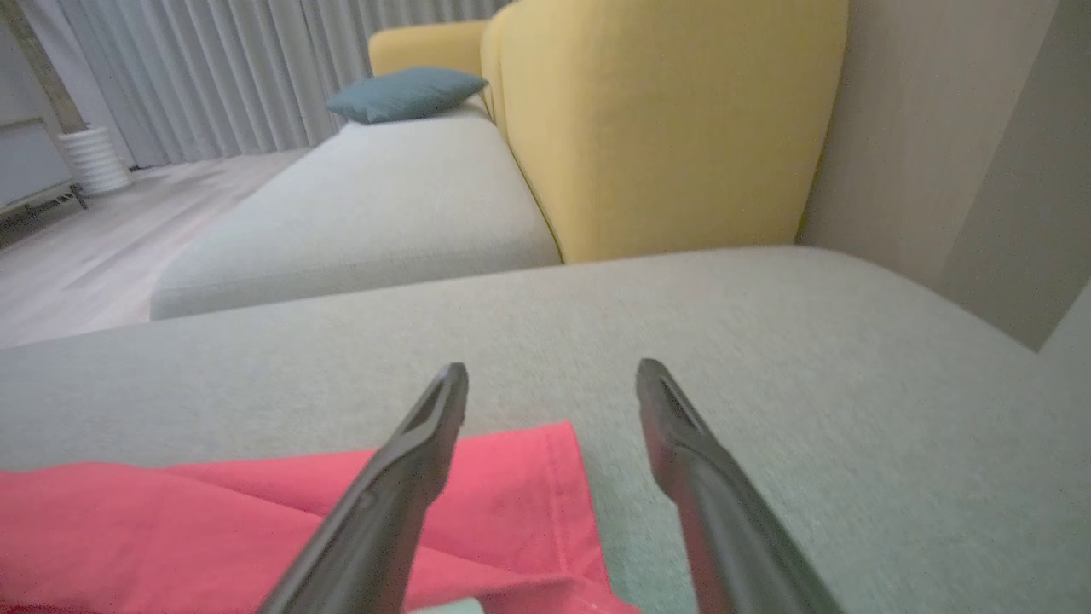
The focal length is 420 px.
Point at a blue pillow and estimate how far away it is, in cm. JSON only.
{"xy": [414, 92], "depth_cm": 145.6}
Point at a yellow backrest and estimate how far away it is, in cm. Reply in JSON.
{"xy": [665, 101], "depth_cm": 43.4}
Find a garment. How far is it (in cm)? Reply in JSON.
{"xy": [134, 540], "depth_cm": 15.9}
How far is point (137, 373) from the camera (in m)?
0.29
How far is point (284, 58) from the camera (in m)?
2.91
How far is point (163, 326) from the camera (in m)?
0.36
